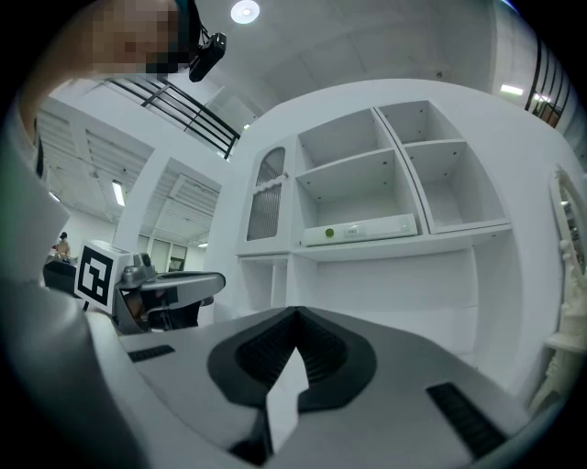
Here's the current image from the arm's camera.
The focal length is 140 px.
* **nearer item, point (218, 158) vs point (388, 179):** Point (388, 179)
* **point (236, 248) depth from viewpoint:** 61.1 centimetres
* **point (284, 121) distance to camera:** 135.8 centimetres
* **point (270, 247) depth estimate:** 49.8 centimetres
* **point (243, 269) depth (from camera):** 59.4 centimetres
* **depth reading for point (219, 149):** 194.8 centimetres
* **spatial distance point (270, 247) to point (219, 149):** 237.4 centimetres
